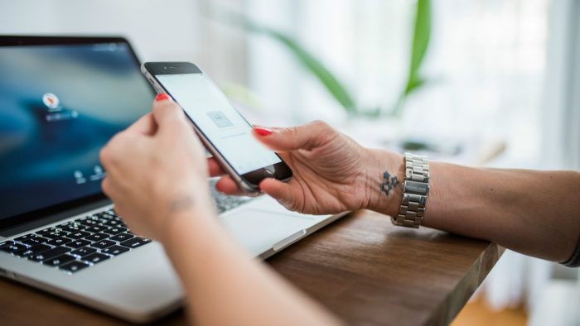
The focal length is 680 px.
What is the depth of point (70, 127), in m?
0.580
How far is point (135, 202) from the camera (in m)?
0.399
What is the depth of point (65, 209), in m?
0.551
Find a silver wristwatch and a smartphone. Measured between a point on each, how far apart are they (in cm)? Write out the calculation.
Silver wristwatch: at (413, 191), depth ≈ 52.5 cm
Smartphone: at (217, 123), depth ≈ 49.8 cm
Offset in the image plane ≈ 15.8 cm
Depth offset = 52.5 - 49.8 = 2.7 cm
Distance = sqrt(offset in the image plane^2 + depth offset^2) = sqrt(15.8^2 + 2.7^2) = 16.0 cm
